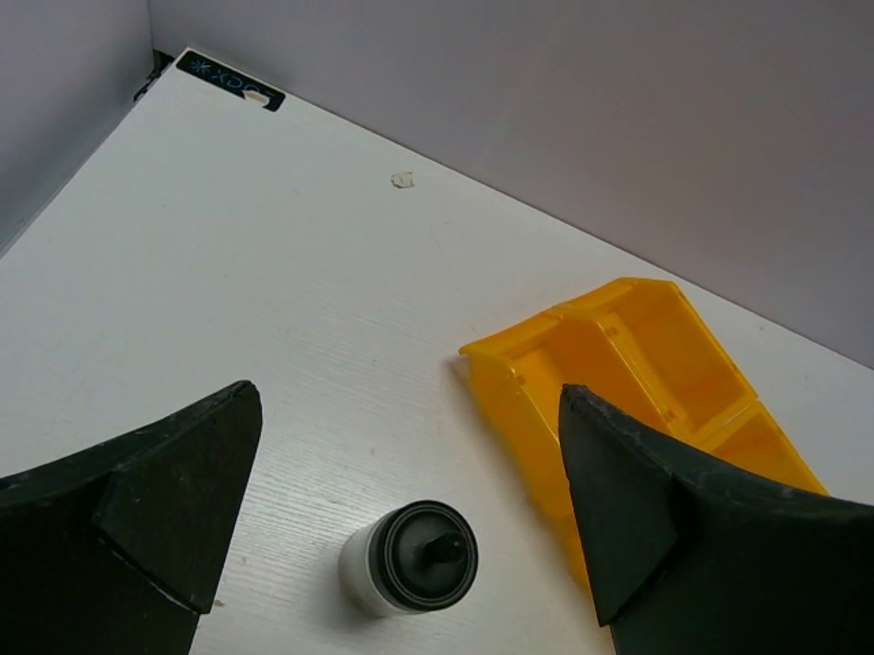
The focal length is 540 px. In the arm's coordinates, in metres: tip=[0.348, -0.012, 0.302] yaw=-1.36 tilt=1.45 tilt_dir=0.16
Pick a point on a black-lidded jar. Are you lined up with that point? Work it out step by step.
Black-lidded jar: pixel (411, 562)
Spot straight below the gripper: (269, 554)
Error right in the picture ≈ 0.068 m
Error up in the picture ≈ -0.016 m
Picture right, in the arm's axes = (cos(yaw), sin(yaw)) = (cos(-1.36), sin(-1.36)) = (0.209, -0.978)
Picture up, in the arm's axes = (-sin(yaw), cos(yaw)) = (0.978, 0.209)
Move = error right × picture right + error up × picture up = 0.068 × (0.209, -0.978) + (-0.016) × (0.978, 0.209) = (-0.001, -0.070) m
Goal = tip + move = (0.348, -0.012) + (-0.001, -0.070) = (0.347, -0.082) m
Length of the move = √((-0.001)² + (-0.070)²) = 0.070 m
Lined up (within 0.02 m)? 0.070 ≥ 0.02, so no
